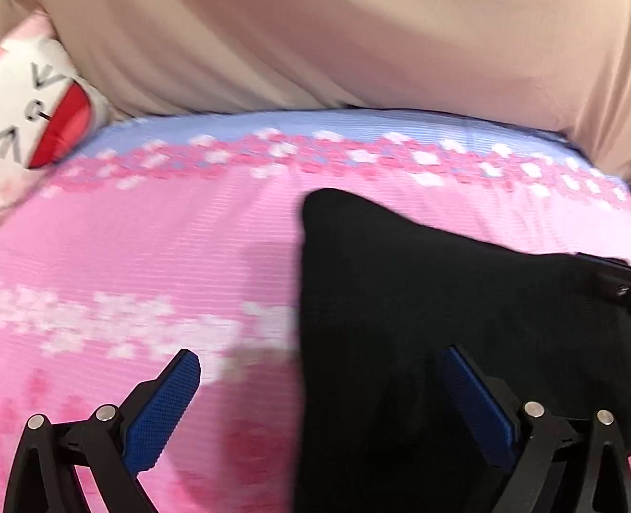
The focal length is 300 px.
Operator: Now find how far the point at x=96, y=317 is from the point at x=228, y=158. [millimetres] No need to be exact.
Robot: 250
Operator: how far away is the point at x=158, y=429 from the camera in this shot
[millimetres] No need to be exact.
Robot: 73
Operator: I'd like the distance from the camera to the point at x=279, y=236. [millimetres] No need to be exact.
Robot: 255
Operator: Please report the distance between the lens and the point at x=96, y=317. [millimetres] No need to be exact.
Robot: 192
Operator: What's the depth of the point at x=420, y=79 in this frame? [millimetres] No need to be exact.
Robot: 351
